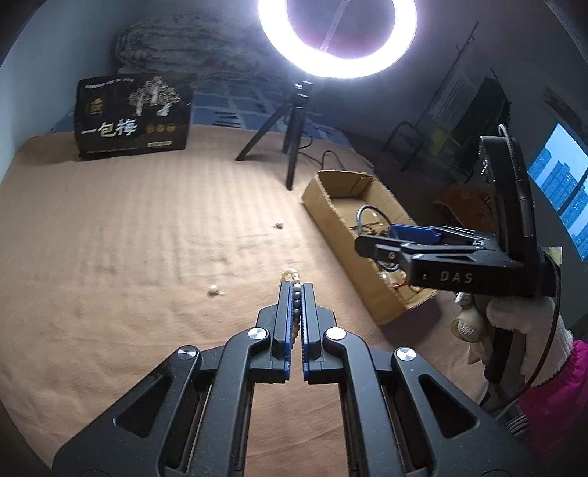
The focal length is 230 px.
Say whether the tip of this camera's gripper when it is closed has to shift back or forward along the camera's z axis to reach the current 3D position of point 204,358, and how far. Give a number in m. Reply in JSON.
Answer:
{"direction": "back", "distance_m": 0.065}

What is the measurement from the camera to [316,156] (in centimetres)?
53.2

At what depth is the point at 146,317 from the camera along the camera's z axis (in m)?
0.183

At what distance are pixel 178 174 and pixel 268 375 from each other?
0.353m

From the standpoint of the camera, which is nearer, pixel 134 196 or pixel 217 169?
pixel 134 196

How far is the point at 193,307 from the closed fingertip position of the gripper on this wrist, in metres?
0.142

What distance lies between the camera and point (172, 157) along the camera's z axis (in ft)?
1.152

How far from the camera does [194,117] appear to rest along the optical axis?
49.8 cm

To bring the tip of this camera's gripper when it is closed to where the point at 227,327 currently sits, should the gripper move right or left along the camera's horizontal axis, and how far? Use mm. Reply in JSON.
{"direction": "left", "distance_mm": 70}

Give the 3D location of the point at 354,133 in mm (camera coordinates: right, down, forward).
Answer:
(536, -879, 1845)

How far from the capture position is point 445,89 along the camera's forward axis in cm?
123.7

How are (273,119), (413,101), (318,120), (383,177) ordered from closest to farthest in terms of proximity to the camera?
(273,119) < (318,120) < (383,177) < (413,101)

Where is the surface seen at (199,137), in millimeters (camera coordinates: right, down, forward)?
(-199, -197, 417)

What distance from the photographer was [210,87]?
2.292 feet

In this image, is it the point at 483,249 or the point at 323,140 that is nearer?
the point at 483,249

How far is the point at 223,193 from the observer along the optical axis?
1.118 feet

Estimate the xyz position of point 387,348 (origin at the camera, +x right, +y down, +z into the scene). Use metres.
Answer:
(0.126, 0.160, 0.260)

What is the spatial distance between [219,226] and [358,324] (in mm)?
228

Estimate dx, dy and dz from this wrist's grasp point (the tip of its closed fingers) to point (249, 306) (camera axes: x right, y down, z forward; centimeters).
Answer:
(-5.0, 4.9, 10.8)

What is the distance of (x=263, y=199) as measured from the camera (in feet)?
1.197

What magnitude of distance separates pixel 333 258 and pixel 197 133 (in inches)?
14.96

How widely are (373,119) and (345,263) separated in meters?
1.864

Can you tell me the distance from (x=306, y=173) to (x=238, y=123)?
0.827ft

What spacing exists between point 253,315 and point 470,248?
0.217m

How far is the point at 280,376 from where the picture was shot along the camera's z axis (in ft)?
0.210

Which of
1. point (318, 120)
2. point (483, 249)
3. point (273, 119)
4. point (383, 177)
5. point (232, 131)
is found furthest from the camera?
point (383, 177)

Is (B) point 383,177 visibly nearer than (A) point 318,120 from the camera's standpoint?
No
